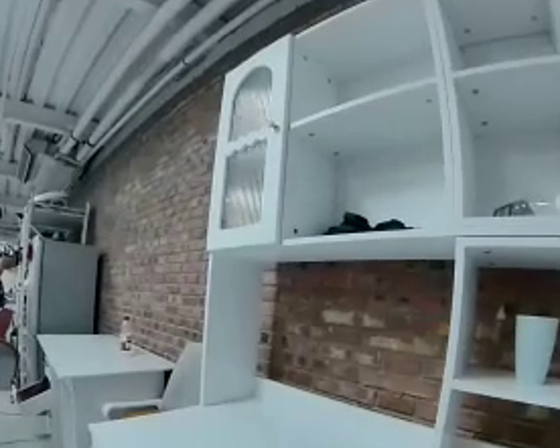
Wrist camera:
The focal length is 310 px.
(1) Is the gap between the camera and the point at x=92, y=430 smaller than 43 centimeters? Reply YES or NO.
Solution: NO
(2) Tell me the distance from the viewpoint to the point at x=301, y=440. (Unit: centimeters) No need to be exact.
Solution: 66 centimeters
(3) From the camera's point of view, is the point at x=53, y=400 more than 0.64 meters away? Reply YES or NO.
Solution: YES
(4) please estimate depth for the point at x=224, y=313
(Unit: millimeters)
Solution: 958 millimeters
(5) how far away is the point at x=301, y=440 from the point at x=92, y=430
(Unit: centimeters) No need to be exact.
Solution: 56 centimeters
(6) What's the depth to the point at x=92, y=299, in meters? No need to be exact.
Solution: 2.42 meters
